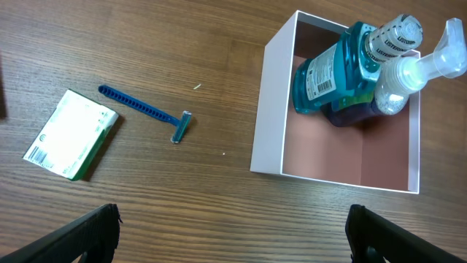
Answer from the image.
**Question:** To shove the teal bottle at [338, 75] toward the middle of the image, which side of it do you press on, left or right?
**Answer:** Right

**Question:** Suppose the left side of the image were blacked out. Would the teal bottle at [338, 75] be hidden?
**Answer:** No

